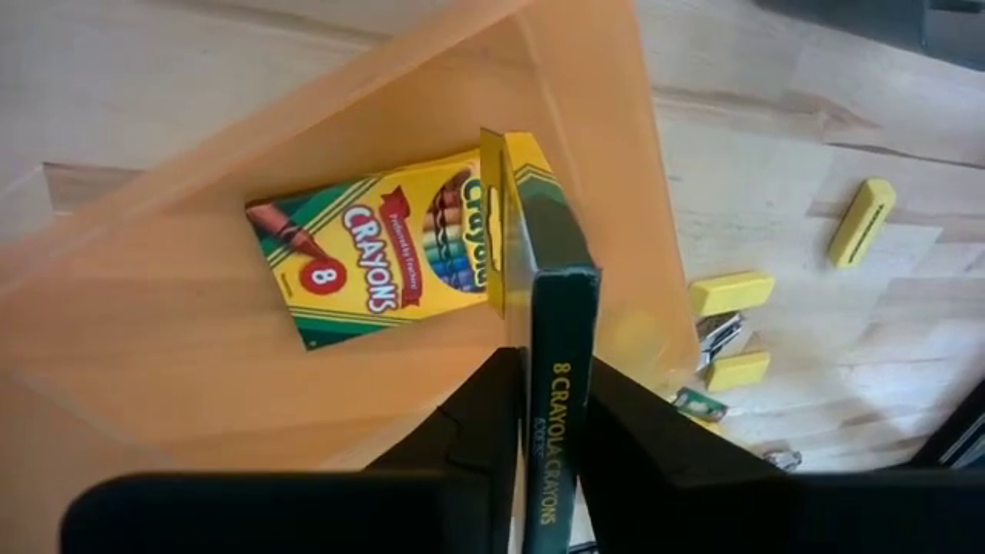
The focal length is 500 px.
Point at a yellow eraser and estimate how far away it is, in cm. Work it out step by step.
Location: (873, 202)
Endpoints: (839, 266), (885, 181)
Size in the image = √((885 − 839)² + (266 − 181)²) = 97 px
True size ≈ 5.7 cm
Depth = focal length × true size ÷ size in the image = 500 × 5.7 ÷ 97 = 29.4 cm
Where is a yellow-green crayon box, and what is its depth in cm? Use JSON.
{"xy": [371, 240], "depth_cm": 19.8}
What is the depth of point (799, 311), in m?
0.356
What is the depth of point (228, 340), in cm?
21.4
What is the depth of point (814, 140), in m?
0.269
